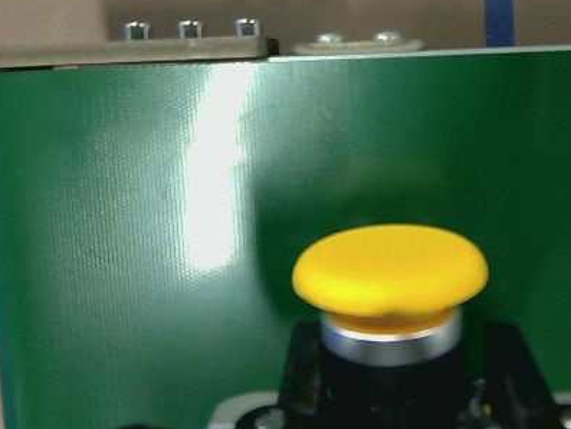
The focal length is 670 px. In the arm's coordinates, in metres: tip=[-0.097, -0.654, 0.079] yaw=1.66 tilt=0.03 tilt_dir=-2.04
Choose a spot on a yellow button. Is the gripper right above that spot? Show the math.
Yellow button: pixel (390, 272)
Spot straight below the gripper: (415, 360)
Error right in the picture ≈ -0.007 m
Error up in the picture ≈ 0.027 m
Picture right, in the arm's axes = (cos(yaw), sin(yaw)) = (cos(1.66), sin(1.66)) = (-0.089, 0.996)
Picture up, in the arm's axes = (-sin(yaw), cos(yaw)) = (-0.996, -0.089)
Move = error right × picture right + error up × picture up = -0.007 × (-0.089, 0.996) + 0.027 × (-0.996, -0.089) = (-0.026, -0.009) m
Target = tip + move = (-0.097, -0.654) + (-0.026, -0.009) = (-0.123, -0.663) m
Length of the move = √((-0.026)² + (-0.009)²) = 0.028 m
Lined up (within 0.02 m)? 0.028 ≥ 0.02, so no
